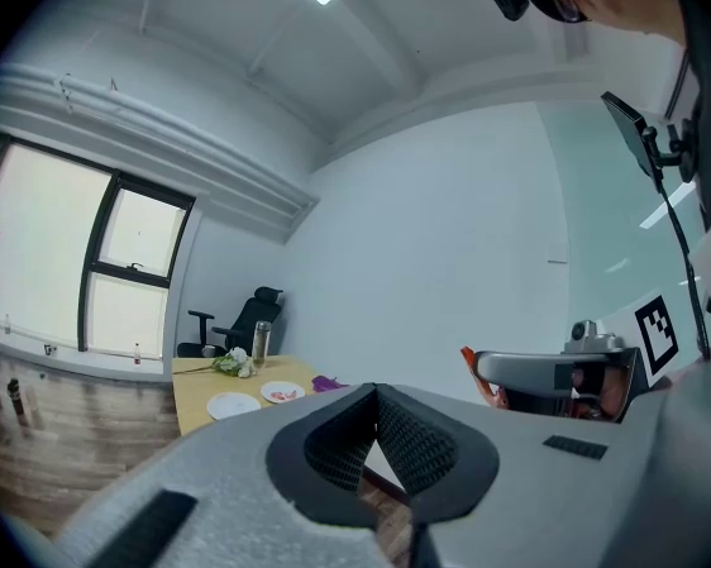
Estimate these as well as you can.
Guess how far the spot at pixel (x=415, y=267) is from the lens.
102.4 cm.
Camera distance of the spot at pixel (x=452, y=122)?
102.8 cm.
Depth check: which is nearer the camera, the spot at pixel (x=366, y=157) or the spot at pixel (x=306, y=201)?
The spot at pixel (x=366, y=157).
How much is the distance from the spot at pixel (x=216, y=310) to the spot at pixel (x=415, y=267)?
188.9 cm.
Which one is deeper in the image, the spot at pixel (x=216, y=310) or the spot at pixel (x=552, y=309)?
The spot at pixel (x=216, y=310).
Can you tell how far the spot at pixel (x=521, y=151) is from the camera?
69.8 cm.
